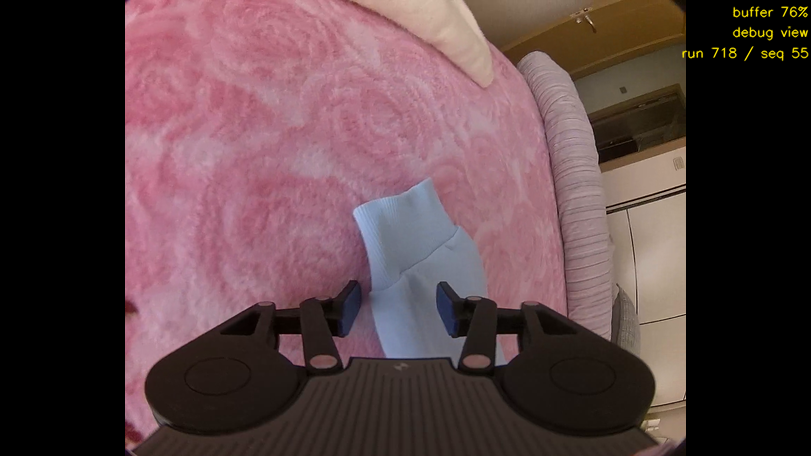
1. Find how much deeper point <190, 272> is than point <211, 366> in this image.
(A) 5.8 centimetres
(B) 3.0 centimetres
A
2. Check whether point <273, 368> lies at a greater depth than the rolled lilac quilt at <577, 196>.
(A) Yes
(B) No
B
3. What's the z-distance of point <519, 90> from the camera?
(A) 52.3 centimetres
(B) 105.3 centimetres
A
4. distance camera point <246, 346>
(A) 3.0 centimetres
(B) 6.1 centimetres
B
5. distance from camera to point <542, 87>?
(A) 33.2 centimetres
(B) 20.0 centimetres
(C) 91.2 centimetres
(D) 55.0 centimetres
D
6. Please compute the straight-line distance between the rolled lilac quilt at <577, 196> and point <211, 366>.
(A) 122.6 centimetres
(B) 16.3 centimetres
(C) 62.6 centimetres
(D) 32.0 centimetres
C
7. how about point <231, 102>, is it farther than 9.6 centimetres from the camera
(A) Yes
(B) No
A
